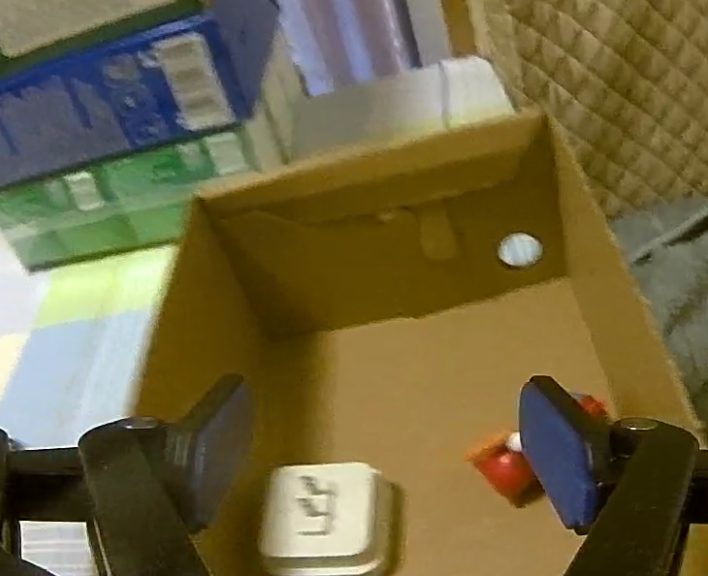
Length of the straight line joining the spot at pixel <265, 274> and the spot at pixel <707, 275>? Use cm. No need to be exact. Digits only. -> 44
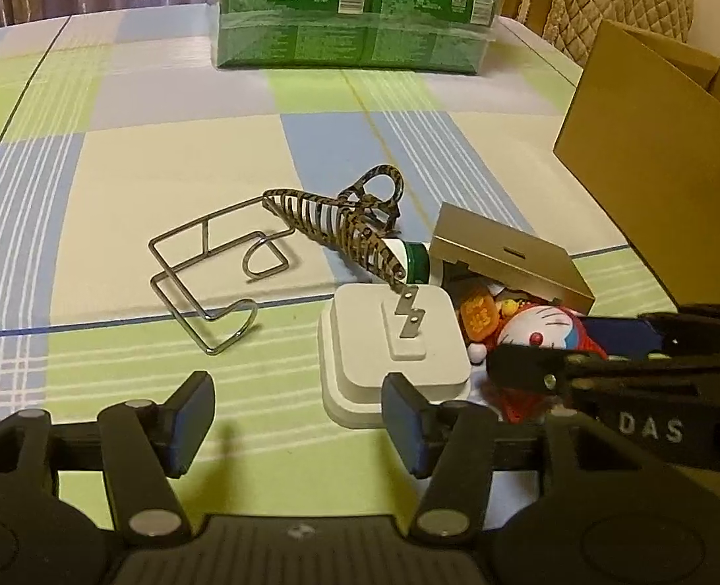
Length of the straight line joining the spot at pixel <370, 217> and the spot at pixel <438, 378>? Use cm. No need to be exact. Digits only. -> 10
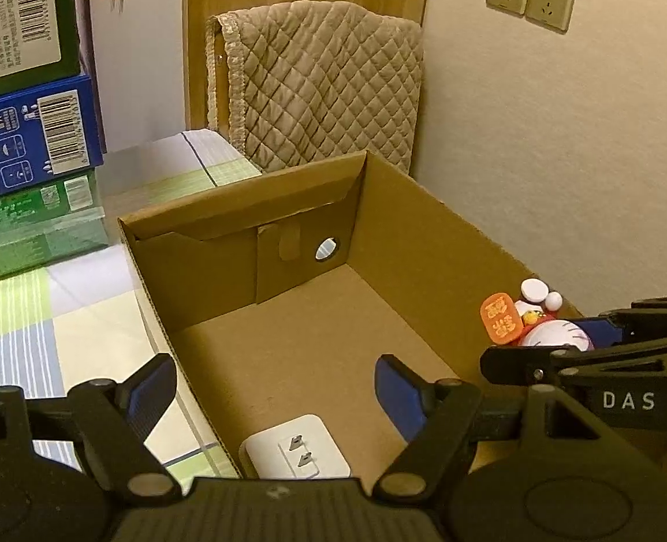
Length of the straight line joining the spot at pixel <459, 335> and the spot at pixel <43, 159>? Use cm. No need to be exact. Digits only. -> 39
